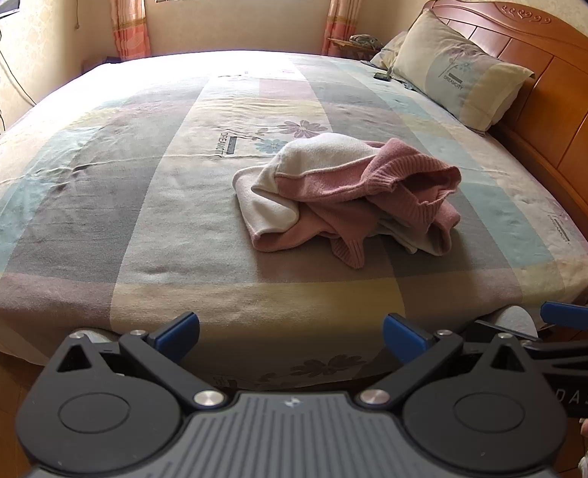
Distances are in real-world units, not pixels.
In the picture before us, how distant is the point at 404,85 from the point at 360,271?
3.926ft

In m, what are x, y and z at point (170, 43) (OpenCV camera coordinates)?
(-1.104, -1.773, 1.915)

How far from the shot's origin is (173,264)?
31.1cm

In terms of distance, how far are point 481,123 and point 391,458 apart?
1098mm

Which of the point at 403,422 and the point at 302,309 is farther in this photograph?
the point at 302,309

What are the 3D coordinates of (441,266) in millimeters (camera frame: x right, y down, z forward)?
(205, 36, 357)

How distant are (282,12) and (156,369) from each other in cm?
273.0

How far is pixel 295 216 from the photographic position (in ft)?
1.159

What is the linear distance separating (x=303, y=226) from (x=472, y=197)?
1.269 feet

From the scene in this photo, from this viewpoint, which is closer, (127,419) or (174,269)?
(127,419)

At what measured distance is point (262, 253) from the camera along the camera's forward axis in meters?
0.337

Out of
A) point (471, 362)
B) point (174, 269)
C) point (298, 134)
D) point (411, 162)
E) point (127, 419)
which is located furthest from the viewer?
point (298, 134)

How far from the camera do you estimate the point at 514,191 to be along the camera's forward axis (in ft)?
1.825

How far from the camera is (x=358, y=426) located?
49 mm

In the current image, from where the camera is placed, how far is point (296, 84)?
2.765 ft

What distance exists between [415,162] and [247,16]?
2523 mm

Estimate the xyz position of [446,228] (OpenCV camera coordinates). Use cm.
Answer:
(19.2, -1.4, 32.2)

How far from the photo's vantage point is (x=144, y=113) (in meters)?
0.602

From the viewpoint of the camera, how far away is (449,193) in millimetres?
252

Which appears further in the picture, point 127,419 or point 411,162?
point 411,162

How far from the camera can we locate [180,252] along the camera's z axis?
323mm

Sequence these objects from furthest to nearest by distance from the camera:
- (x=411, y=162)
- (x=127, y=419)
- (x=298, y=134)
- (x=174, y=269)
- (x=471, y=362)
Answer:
(x=298, y=134), (x=174, y=269), (x=411, y=162), (x=471, y=362), (x=127, y=419)

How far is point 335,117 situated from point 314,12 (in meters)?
2.119
